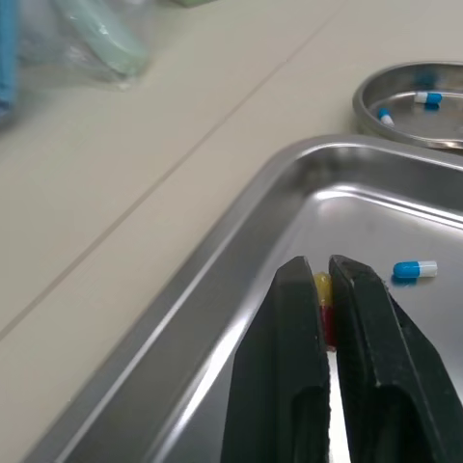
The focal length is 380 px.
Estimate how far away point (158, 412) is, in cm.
13.4
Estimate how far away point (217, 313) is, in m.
0.157
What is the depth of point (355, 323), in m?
0.069
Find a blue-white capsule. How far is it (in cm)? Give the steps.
Location: (414, 269)
Edges: (394, 270), (437, 270)
Apparent span = 437 - 394 = 43 px
Real span ≈ 2.0 cm
Distance from the camera = focal length * real span / apparent span = 380 * 2.0 / 43 = 17.7 cm
